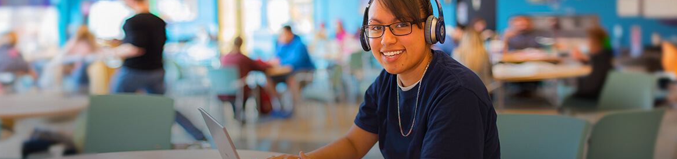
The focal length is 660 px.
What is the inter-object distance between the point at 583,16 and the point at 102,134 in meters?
4.25

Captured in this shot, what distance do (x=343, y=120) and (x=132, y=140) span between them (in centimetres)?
397

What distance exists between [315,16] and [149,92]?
11.7ft

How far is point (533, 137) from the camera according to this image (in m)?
1.93

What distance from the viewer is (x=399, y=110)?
1.48 meters

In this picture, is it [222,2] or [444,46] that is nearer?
[444,46]

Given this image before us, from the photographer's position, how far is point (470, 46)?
18.0 ft

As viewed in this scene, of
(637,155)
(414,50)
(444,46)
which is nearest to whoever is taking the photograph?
(414,50)

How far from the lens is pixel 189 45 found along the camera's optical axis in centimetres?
774

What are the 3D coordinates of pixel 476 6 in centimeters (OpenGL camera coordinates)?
(121, 64, -583)

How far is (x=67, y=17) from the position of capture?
20.8 ft

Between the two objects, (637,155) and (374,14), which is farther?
(637,155)

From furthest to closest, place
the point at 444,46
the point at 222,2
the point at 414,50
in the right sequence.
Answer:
the point at 222,2 → the point at 444,46 → the point at 414,50

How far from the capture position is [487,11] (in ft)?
18.8

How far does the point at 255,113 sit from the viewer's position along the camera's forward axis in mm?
6487

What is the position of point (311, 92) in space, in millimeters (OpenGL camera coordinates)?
(-229, -112, -5502)

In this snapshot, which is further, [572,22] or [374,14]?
[572,22]

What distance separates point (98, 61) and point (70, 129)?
183 centimetres

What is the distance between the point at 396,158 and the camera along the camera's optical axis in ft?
5.01

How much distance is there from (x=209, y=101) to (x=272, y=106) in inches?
29.2

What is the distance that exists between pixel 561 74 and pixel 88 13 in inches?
173

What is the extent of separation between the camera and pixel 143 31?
4353 mm

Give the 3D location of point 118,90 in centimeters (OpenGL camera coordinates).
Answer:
(-144, -7, -431)
